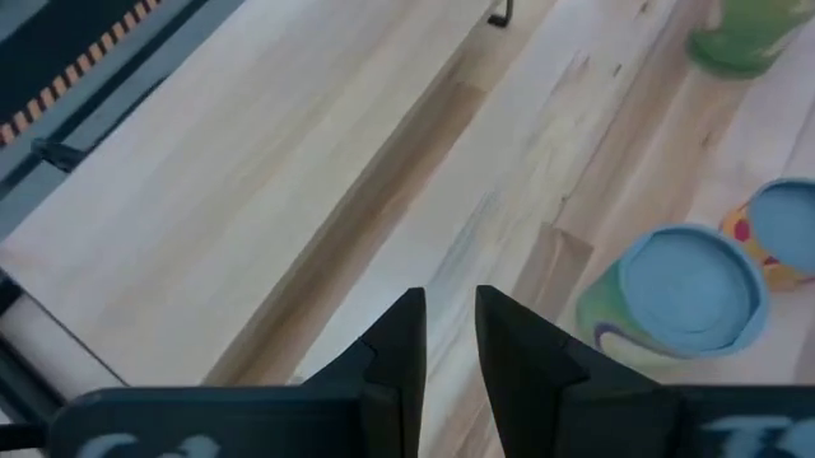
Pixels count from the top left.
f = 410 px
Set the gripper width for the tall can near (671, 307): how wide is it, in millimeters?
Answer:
64 millimeters.
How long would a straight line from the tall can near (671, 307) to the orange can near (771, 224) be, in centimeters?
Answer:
12.2 centimeters.
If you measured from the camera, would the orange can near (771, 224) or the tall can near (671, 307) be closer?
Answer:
The tall can.
